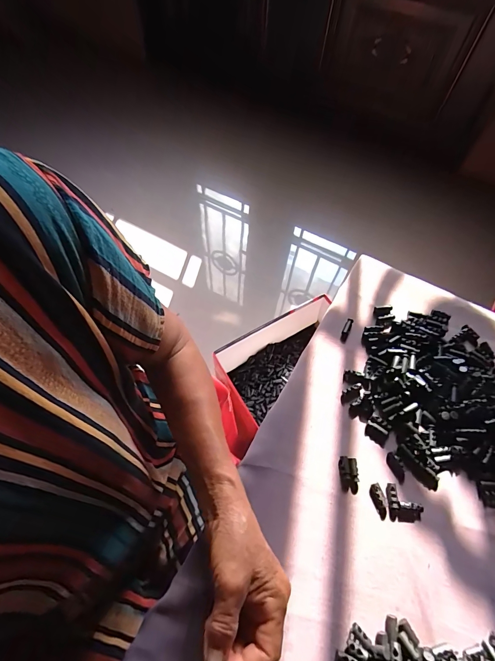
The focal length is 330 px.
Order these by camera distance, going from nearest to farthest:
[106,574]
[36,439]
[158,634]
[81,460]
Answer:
[36,439] < [81,460] < [158,634] < [106,574]

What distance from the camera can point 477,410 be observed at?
1.222ft

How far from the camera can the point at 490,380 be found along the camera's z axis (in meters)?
0.398

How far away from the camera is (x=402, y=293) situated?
47.5cm

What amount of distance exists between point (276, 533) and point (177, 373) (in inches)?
7.56

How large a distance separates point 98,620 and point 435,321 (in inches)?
21.65

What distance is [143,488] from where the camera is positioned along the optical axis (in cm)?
35.0

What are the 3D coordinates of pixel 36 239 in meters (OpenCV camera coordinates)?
(-0.116, -0.050, 0.183)

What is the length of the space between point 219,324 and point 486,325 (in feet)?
2.574

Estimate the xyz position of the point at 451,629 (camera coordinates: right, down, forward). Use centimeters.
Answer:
(18.4, 26.9, 30.0)

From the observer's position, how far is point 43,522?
0.836 ft

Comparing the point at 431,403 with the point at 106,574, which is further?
the point at 431,403

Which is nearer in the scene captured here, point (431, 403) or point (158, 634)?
point (158, 634)

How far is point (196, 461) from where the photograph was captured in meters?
0.325

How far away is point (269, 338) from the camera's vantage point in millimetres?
901

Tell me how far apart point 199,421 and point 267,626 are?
0.171 meters

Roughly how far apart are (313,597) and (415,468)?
0.542 ft

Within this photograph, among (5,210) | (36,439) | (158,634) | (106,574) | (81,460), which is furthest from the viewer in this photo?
(106,574)

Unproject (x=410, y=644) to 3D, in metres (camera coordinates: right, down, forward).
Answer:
(0.140, 0.271, 0.287)

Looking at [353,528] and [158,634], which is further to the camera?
[353,528]

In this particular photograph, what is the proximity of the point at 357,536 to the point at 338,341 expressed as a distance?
0.220 meters

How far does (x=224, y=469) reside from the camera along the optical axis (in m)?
0.313

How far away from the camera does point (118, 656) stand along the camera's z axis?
374 mm
